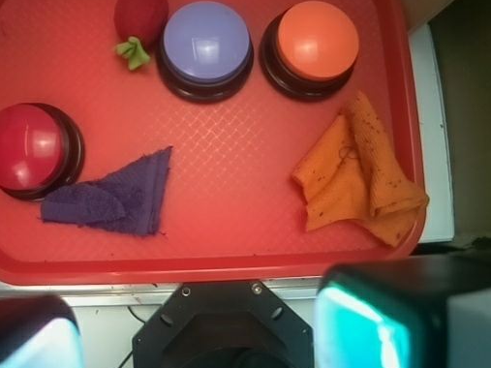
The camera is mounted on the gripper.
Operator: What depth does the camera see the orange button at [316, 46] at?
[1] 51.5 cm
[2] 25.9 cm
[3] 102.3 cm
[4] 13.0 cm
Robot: 2
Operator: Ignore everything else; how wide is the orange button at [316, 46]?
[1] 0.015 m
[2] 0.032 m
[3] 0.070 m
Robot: 3
